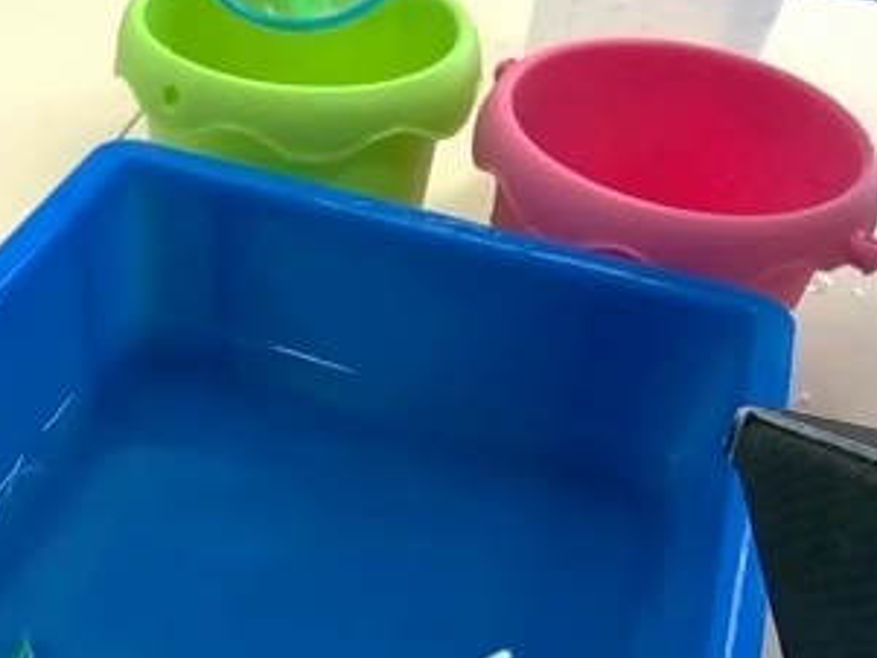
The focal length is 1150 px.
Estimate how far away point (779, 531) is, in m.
0.091
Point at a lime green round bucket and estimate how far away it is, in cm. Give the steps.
Pixel: (345, 106)
Opposite edges: (124, 24), (473, 104)
Size in the image = sqrt((473 - 124)**2 + (104 - 24)**2) = 358 px
True size ~ 10.3 cm
Distance = focal length * true size / size in the image = 1150 * 10.3 / 358 = 33.1 cm
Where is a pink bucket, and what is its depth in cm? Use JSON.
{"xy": [721, 138], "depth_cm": 36.1}
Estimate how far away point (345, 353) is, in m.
0.322
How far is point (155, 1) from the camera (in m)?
0.347
